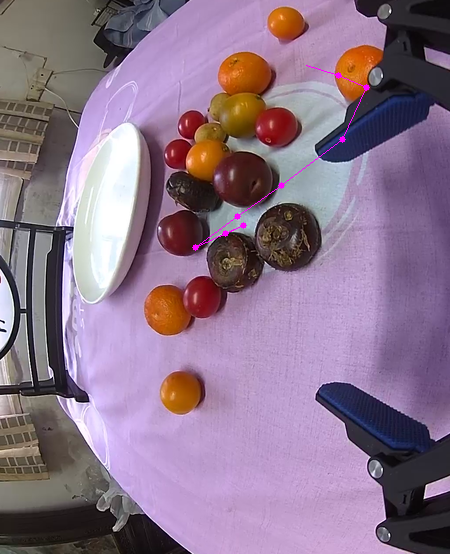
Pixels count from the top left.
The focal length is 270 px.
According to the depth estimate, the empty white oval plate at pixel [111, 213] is 37.0 centimetres from the camera.
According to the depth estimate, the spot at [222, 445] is 20.4 centimetres from the camera.
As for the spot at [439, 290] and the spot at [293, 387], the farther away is the spot at [293, 387].
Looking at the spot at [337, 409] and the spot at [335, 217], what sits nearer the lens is the spot at [337, 409].
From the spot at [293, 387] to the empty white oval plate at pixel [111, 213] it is 34.0 centimetres.
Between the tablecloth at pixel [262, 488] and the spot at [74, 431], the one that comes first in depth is the tablecloth at pixel [262, 488].
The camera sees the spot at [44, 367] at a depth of 95.4 centimetres.
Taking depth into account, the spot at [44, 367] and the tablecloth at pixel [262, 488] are 116.4 centimetres apart.
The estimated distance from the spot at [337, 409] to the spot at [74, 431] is 140.0 centimetres.
